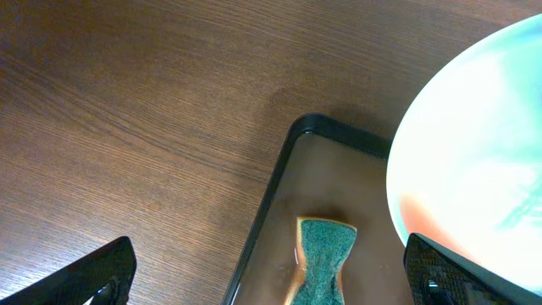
Measured from the camera, pixel (290, 245) is 272 mm away.
The camera is separated from pixel (274, 121) by 300 mm.
Seen from the camera, pixel (437, 264) lies at a depth of 77 mm.
Measured from the camera, pixel (289, 29) is 325 mm away.
